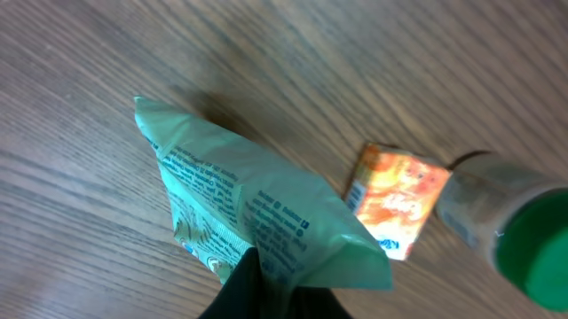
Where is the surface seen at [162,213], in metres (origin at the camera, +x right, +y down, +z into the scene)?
(-0.084, 0.039, 0.203)

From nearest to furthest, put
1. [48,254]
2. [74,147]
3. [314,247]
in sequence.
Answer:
[314,247] → [74,147] → [48,254]

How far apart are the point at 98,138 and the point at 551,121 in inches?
12.48

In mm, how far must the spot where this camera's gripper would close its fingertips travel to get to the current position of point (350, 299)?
193

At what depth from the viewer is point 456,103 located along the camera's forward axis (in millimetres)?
198

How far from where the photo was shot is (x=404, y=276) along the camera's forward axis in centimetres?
25.1

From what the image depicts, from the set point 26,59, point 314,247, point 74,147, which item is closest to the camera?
point 314,247

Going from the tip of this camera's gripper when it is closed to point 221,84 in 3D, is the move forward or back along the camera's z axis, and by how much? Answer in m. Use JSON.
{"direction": "forward", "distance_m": 0.081}

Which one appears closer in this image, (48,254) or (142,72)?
(142,72)

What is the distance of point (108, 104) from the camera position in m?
0.172

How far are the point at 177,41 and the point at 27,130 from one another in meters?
0.107

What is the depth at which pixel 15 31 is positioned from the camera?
0.153 m

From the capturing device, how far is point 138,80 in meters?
0.169

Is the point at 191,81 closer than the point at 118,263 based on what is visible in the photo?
Yes

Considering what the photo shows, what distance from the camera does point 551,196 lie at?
0.517ft

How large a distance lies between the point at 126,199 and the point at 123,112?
0.061 m

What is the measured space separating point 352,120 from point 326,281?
137mm

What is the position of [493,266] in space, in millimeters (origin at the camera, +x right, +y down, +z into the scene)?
(128, 66, 173)

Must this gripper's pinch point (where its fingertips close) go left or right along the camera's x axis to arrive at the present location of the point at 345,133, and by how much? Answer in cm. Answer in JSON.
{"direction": "right", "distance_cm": 4.4}

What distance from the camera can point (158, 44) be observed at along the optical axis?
0.536 feet

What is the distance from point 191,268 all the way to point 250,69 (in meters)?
0.157

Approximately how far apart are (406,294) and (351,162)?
0.147 meters

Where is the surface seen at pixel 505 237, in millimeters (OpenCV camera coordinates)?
(127, 45, 162)

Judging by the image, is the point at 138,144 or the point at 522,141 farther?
the point at 522,141

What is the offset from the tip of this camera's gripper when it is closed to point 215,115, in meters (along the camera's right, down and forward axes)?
(-0.042, -0.062, 0.087)

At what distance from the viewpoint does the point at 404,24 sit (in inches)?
6.89

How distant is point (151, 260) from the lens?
21.6 cm
